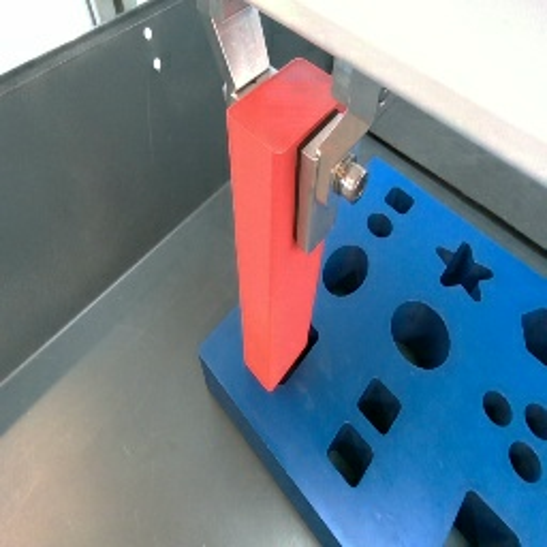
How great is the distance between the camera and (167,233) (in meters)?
0.356

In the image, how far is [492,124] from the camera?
0.209 feet

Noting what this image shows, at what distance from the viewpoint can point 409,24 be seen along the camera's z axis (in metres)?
0.069

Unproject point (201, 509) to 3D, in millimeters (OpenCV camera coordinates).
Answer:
(-47, 128, 239)

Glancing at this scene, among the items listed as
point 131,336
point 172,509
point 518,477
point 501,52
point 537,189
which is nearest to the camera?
point 501,52

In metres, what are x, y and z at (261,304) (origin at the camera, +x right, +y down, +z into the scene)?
(-0.003, 0.011, 0.162)

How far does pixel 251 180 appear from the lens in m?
0.121

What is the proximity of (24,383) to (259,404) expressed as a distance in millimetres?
209

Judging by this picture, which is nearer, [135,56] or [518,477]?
[518,477]

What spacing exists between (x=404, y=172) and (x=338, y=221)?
0.522ft

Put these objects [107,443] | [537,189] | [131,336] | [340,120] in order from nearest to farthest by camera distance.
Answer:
[340,120] < [107,443] < [131,336] < [537,189]

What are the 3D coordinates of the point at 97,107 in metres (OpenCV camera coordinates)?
(-0.138, -0.101, 0.268)

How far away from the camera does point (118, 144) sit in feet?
0.948

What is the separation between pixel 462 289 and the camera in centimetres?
26.6

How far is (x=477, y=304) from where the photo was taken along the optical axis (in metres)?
0.260

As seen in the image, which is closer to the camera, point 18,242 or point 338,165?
point 338,165

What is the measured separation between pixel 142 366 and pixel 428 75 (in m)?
0.278

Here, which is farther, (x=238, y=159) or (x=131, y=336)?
(x=131, y=336)

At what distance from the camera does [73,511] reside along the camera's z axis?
0.779 ft

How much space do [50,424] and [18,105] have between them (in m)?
0.183

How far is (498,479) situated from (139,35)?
35.4 cm

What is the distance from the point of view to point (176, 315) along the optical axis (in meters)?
0.312

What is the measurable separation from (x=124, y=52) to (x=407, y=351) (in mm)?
305
